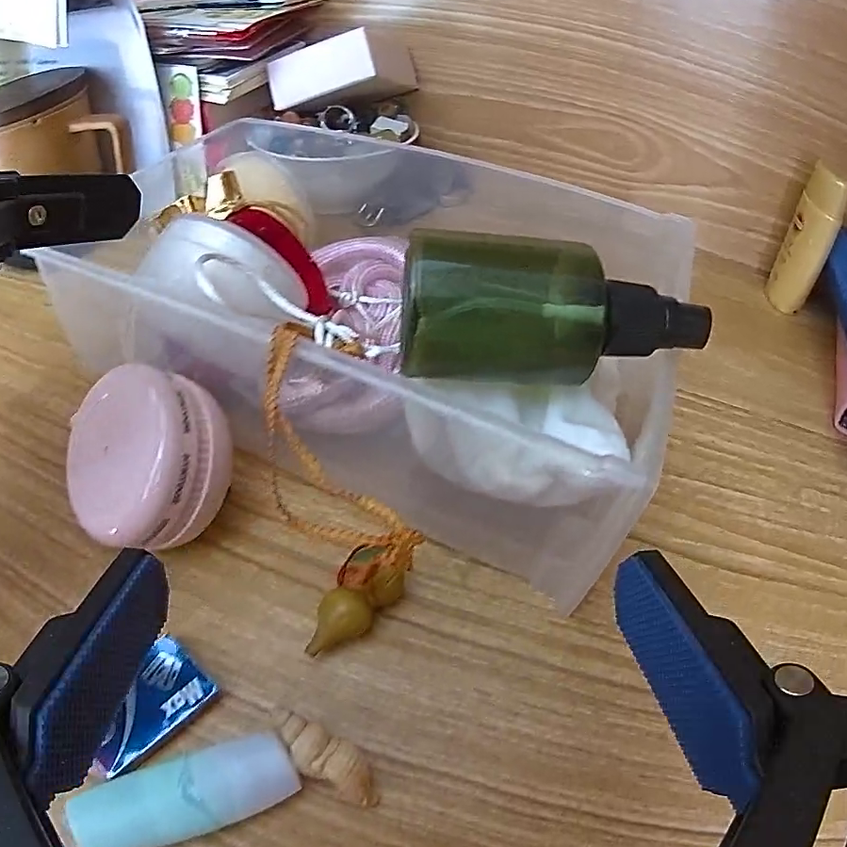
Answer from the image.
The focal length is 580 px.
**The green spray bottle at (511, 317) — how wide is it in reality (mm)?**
39 mm

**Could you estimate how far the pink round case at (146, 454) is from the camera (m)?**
0.164 m

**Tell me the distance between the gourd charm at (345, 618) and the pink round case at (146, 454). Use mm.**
78 mm

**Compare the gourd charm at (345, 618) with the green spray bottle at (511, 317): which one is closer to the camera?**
The green spray bottle

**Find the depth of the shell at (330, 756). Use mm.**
138 mm

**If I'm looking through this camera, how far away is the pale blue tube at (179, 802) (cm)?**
12.4 cm

